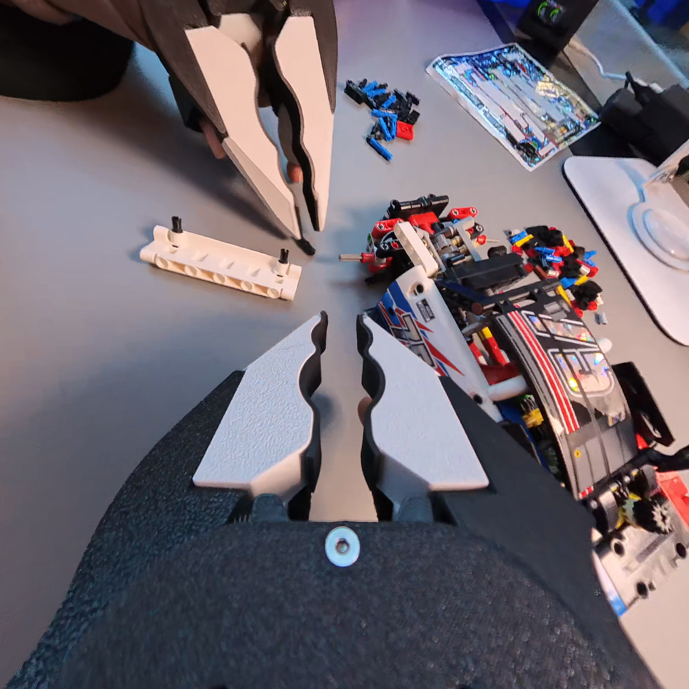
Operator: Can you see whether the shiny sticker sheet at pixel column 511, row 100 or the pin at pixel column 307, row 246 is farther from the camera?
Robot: The shiny sticker sheet is the farther one.
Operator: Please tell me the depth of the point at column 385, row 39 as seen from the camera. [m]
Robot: Estimated at 0.322 m.
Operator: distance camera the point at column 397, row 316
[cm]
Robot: It's roughly 17.2 cm from the lens.
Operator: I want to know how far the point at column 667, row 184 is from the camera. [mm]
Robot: I'd say 347 mm.
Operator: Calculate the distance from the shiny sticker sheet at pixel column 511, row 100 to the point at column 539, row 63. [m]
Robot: Roughly 0.144 m.
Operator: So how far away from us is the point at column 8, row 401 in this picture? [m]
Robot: The point at column 8, row 401 sits about 0.134 m away.
